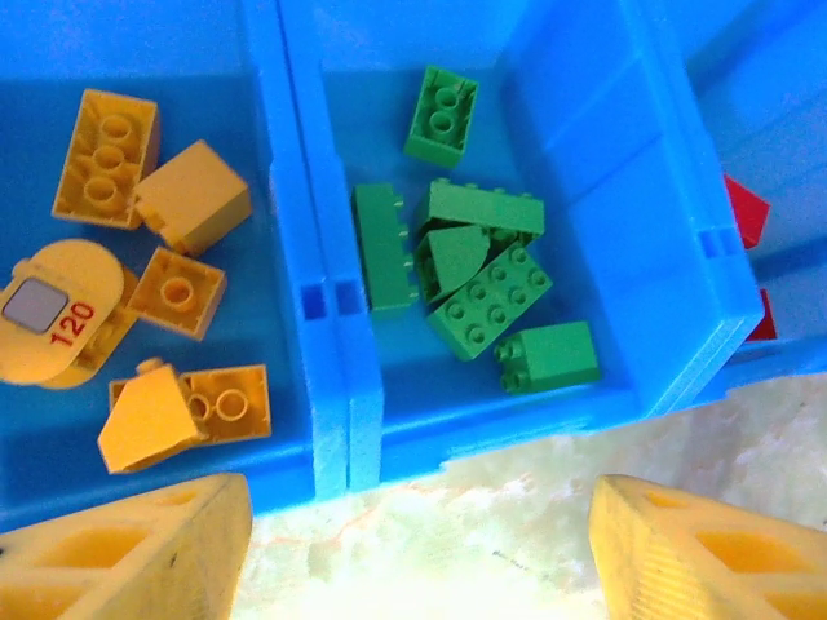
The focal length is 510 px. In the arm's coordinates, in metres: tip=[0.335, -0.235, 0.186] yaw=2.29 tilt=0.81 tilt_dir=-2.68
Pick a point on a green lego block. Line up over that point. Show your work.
Green lego block: pixel (441, 125)
Going straight down, the gripper lands at: (356, 457)
Gap right in the picture ~ 0.048 m
Gap up in the picture ~ 0.179 m
Picture right, in the arm's axes = (cos(yaw), sin(yaw)) = (cos(2.29), sin(2.29)) = (-0.659, 0.752)
Picture up, in the arm's axes = (-sin(yaw), cos(yaw)) = (-0.752, -0.659)
Move = gap right * picture right + gap up * picture up = 0.048 * (-0.659, 0.752) + 0.179 * (-0.752, -0.659) = (-0.166, -0.082) m
Target = tip + move = (0.335, -0.235) + (-0.166, -0.082) = (0.169, -0.317) m
Length of the move = sqrt((-0.166)**2 + (-0.082)**2) = 0.185 m
Lined up before the move (within 0.02 m)? 0.185 >= 0.02, so no
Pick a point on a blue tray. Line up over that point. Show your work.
Blue tray: pixel (587, 119)
Going straight down, the gripper lands at: (356, 457)
Gap right in the picture ~ 0.106 m
Gap up in the picture ~ 0.159 m
Picture right, in the arm's axes = (cos(yaw), sin(yaw)) = (cos(2.29), sin(2.29)) = (-0.659, 0.752)
Picture up, in the arm's axes = (-sin(yaw), cos(yaw)) = (-0.752, -0.659)
Move = gap right * picture right + gap up * picture up = 0.106 * (-0.659, 0.752) + 0.159 * (-0.752, -0.659) = (-0.189, -0.025) m
Target = tip + move = (0.335, -0.235) + (-0.189, -0.025) = (0.146, -0.260) m
Length of the move = sqrt((-0.189)**2 + (-0.025)**2) = 0.191 m
Lined up before the move (within 0.02 m)? 0.191 >= 0.02, so no
